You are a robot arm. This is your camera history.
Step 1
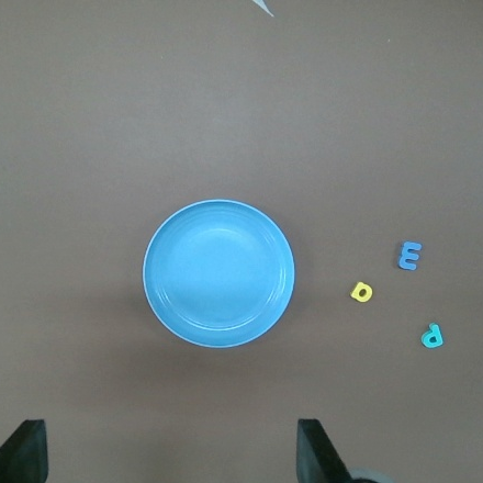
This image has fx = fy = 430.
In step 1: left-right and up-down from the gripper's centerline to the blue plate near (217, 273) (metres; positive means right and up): (+0.03, +0.02)
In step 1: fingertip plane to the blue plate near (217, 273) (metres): 0.41
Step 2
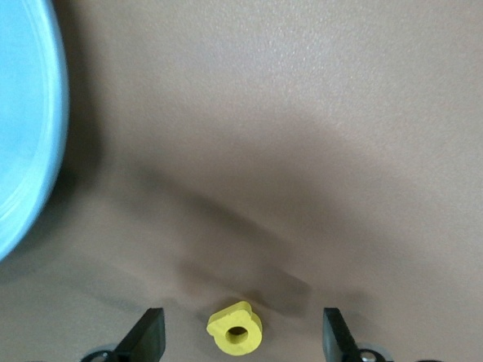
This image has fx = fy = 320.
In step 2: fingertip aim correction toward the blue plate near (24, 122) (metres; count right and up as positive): (-0.09, +0.10)
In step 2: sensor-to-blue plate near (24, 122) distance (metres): 0.13
